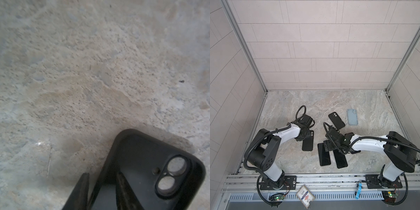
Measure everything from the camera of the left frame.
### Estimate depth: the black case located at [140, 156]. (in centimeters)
9.3 centimeters

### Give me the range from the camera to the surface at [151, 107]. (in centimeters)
9.2 centimeters

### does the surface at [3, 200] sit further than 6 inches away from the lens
nope

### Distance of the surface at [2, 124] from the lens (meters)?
0.082 meters

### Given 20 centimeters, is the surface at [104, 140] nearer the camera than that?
yep

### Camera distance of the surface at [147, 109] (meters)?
0.092 meters

